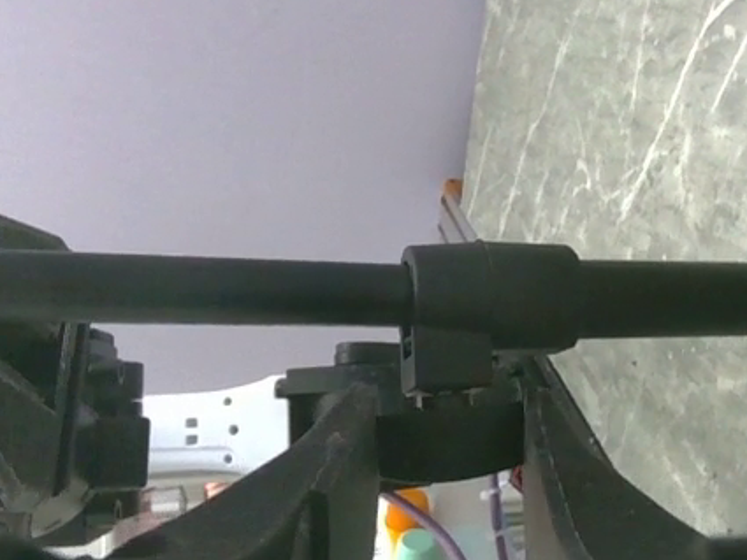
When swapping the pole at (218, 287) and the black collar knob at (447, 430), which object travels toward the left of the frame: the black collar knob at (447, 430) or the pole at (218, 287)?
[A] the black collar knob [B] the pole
[A]

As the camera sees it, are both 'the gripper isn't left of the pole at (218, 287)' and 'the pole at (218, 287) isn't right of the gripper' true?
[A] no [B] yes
[B]

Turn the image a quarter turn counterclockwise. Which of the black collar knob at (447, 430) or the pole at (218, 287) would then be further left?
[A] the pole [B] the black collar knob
[A]

